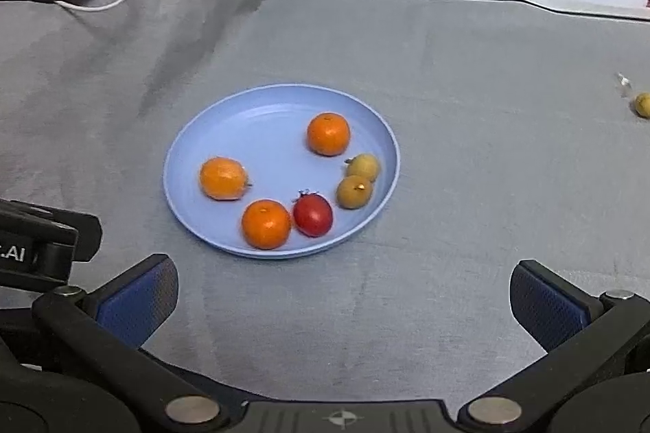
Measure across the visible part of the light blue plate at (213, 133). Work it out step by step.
True size ≈ 19.8 cm
Opposite edges: (163, 172), (399, 172)
Size in pixels = 399 − 163 = 236 px
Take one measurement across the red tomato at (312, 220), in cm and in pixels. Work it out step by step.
True size ≈ 3.4 cm
Opposite edges: (312, 193), (312, 238)
Size in pixels = 238 − 193 = 45 px
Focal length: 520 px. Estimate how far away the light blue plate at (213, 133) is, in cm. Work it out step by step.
Depth = focal length × true size / size in pixels = 520 × 19.8 / 236 = 43.6 cm
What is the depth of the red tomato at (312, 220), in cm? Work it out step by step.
Depth = focal length × true size / size in pixels = 520 × 3.4 / 45 = 39.3 cm
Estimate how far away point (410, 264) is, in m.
0.38
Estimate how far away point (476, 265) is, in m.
0.37
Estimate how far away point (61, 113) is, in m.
0.38
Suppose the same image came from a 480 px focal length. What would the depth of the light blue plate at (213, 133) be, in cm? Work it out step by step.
Depth = focal length × true size / size in pixels = 480 × 19.8 / 236 = 40.3 cm
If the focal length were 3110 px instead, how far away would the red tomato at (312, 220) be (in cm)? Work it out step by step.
Depth = focal length × true size / size in pixels = 3110 × 3.4 / 45 = 235.0 cm
